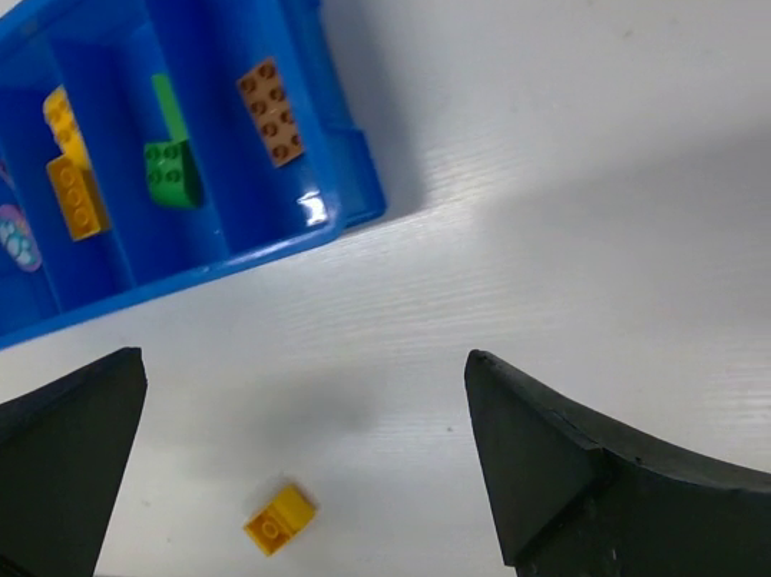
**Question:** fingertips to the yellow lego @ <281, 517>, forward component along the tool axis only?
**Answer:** Around 0.064 m

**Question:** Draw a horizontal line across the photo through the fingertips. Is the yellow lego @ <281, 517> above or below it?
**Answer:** Below

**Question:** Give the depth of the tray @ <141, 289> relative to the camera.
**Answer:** Around 0.349 m

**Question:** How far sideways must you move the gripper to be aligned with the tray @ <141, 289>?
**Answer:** Left by 0.109 m

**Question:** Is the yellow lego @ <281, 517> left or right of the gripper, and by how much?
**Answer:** Left by 0.028 m

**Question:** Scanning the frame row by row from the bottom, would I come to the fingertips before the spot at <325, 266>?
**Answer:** Yes

